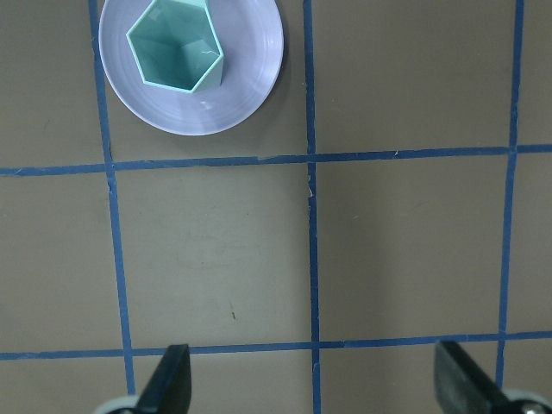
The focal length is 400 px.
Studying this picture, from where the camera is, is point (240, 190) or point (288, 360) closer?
point (240, 190)

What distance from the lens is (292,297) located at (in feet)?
1.67

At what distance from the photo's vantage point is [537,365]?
1.720ft

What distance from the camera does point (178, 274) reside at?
505mm

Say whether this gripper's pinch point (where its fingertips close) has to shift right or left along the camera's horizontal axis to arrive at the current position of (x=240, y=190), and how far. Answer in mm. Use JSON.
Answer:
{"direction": "left", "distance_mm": 59}

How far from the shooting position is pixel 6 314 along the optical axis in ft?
1.68

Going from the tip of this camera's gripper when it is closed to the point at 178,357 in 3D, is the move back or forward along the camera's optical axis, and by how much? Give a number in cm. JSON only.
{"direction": "back", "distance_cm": 2.6}

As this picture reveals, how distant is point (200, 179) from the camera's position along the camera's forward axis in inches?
19.14

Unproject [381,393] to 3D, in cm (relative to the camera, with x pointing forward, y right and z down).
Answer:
(52.9, 13.7, 24.5)

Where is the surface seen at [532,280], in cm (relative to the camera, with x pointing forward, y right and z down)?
(50.6, 32.2, 9.2)

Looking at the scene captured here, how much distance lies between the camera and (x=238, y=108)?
462 millimetres

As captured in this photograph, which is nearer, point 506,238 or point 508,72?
point 508,72

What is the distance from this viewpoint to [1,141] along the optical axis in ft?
1.57

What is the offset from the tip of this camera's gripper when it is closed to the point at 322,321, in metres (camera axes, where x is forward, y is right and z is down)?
(0.353, 0.044, 0.087)

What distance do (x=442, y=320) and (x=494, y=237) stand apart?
0.406ft

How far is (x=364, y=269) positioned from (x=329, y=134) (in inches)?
6.82

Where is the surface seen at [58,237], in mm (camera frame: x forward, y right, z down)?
(496, -273, 36)

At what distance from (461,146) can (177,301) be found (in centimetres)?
40.0

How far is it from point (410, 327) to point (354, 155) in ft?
0.76

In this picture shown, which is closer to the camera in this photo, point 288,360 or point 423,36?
point 423,36

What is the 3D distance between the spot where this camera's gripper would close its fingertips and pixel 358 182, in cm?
34.9

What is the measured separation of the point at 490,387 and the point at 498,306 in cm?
46.2

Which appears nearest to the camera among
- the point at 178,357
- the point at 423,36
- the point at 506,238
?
the point at 178,357

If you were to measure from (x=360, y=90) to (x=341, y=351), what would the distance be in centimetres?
32.8

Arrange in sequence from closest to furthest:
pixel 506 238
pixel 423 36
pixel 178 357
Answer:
pixel 178 357 < pixel 423 36 < pixel 506 238

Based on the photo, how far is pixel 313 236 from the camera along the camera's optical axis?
49.7cm

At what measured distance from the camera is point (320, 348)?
51.9cm
